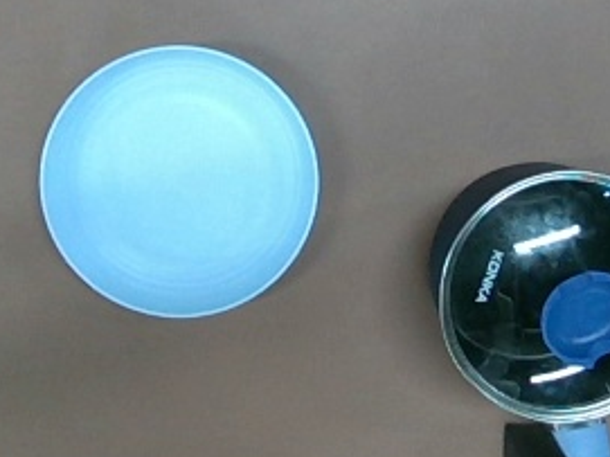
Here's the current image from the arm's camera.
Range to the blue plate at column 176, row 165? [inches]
approximately 26 inches

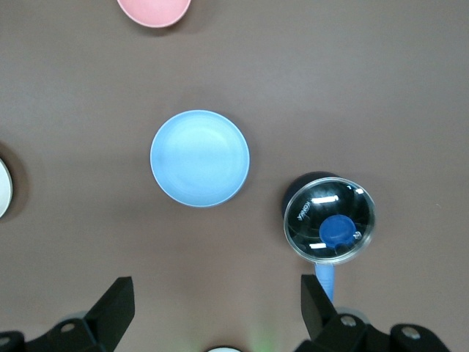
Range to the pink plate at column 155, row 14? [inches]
approximately 21 inches

